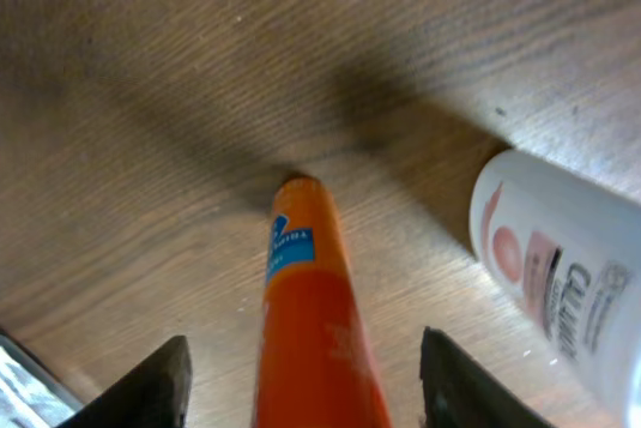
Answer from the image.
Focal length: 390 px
> How far left/right must the TCP travel to sit in line with the white lotion bottle? Answer in inches. Answer in JSON. Count right as positive.
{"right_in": 3.2}
> Determine the vertical component, in the gripper camera image, of the white lotion bottle's offset from the gripper's pointing line. Answer in inches. Answer in JSON. Positive means down.
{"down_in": -0.6}
> How far ahead, along the approach direction, is the white lotion bottle from the gripper fingers? Answer in inches. Answer in JSON.
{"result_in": 1.0}
